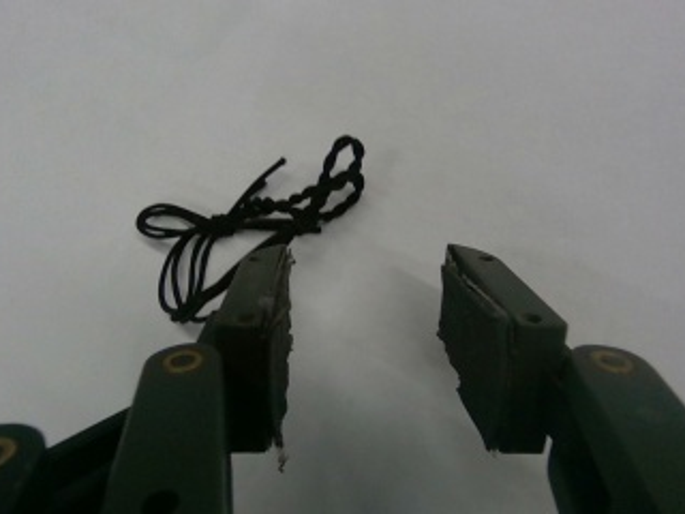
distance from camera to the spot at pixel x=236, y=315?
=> around 7.3 centimeters
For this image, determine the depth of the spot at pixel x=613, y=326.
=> around 11.8 centimeters
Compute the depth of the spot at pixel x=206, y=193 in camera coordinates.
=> around 14.0 centimeters
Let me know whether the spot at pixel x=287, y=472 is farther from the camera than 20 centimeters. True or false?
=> false
